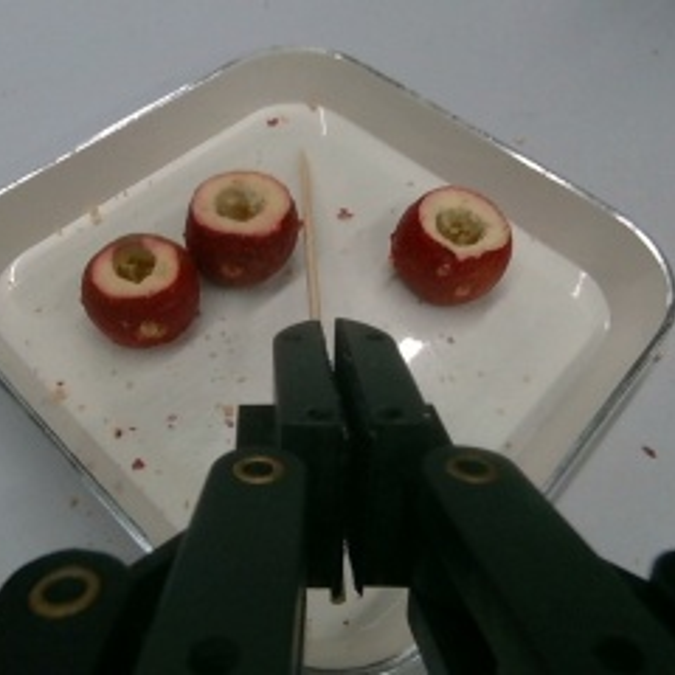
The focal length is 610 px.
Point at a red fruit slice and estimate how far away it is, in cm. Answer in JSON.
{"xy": [451, 234], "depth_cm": 16.4}
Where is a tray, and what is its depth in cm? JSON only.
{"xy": [527, 358], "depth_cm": 16.1}
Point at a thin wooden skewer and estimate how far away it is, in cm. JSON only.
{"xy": [307, 184], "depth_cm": 19.2}
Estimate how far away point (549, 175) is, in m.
0.18
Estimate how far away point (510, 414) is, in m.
0.15
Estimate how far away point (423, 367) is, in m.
0.16
